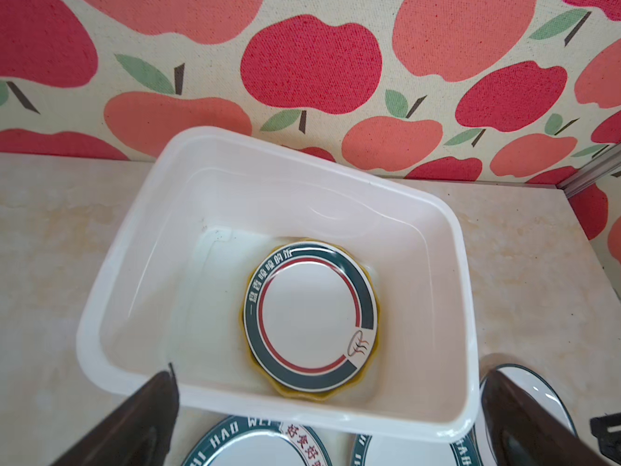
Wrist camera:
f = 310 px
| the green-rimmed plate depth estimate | 17 inches |
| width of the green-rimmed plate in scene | 7 inches |
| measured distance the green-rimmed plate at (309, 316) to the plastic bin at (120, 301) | 9 inches |
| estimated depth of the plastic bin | 10 inches |
